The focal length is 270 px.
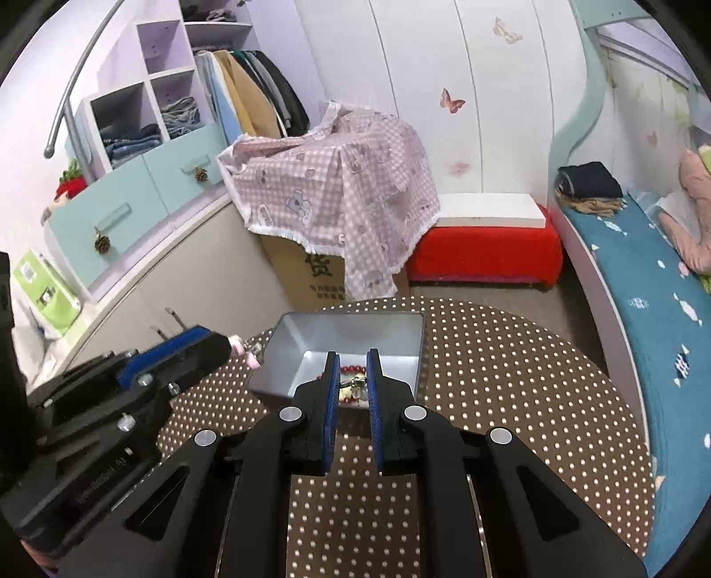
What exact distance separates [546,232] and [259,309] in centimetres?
127.6

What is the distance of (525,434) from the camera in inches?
7.06

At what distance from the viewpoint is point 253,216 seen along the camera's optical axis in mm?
877

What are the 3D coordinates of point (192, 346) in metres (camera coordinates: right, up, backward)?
(-0.072, -0.023, -0.110)

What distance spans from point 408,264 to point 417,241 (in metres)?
0.20

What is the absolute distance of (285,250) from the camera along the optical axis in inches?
39.65

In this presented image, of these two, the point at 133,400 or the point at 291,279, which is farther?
the point at 291,279

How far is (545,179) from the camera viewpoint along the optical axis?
42.57 inches

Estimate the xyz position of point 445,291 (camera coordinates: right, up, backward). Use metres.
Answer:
(0.481, 0.022, -1.336)

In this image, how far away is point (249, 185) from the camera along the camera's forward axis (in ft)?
2.73

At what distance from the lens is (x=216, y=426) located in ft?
0.87

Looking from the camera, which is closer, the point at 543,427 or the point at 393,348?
the point at 543,427

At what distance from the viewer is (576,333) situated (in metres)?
0.92

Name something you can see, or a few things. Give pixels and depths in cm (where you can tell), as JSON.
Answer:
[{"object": "white board", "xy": [489, 209], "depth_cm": 111.9}, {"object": "bunk bed", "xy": [645, 289]}, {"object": "round brown polka-dot table", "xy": [511, 378], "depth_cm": 22.5}, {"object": "red bead bracelet", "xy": [353, 370]}, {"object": "pink checked cloth", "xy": [338, 186], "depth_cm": 71.4}, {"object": "silver metal tin", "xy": [311, 338], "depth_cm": 29.7}]

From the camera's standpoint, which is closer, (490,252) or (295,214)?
(295,214)

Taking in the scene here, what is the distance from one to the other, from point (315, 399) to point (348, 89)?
149.7cm

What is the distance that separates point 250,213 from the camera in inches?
34.41

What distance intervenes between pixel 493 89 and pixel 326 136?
85.1 centimetres
